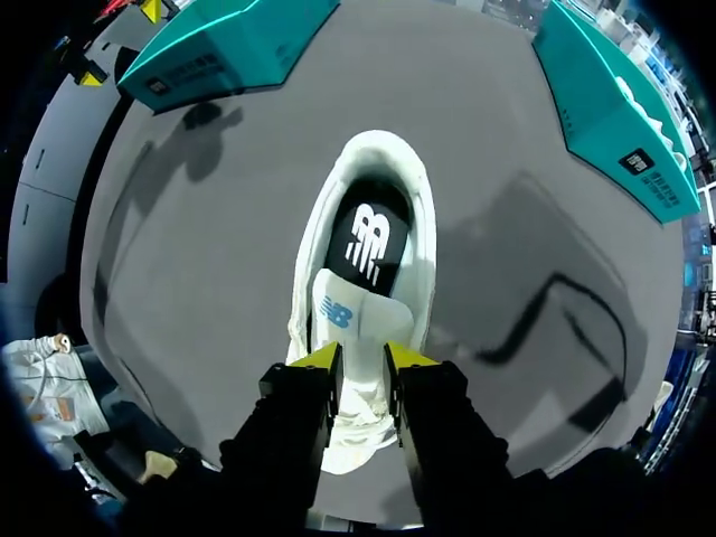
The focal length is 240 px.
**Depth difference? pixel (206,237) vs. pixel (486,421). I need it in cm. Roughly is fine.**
5 centimetres

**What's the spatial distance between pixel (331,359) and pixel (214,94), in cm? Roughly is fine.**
43 centimetres

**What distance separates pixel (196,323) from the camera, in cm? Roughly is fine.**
24 centimetres

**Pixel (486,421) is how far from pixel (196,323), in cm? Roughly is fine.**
36 centimetres

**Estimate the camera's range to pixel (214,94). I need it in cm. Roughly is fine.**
27 centimetres

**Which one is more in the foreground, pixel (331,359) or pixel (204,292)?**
Pixel (331,359)

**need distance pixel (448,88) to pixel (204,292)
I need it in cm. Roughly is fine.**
39 centimetres

